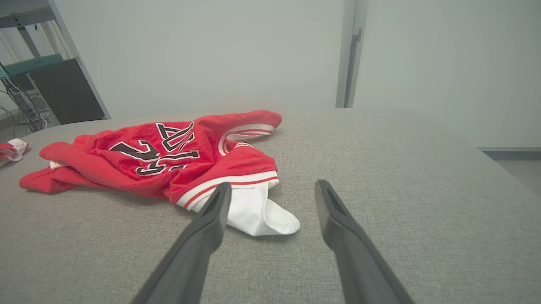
Identify the one closer to the camera: point (223, 52) or point (430, 153).
1: point (223, 52)
2: point (430, 153)

2

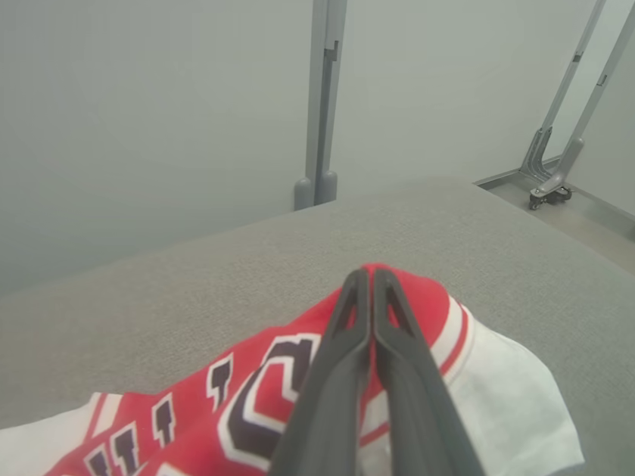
Identify the one closer to the camera: point (166, 205) or point (402, 98).
1: point (402, 98)
2: point (166, 205)

2

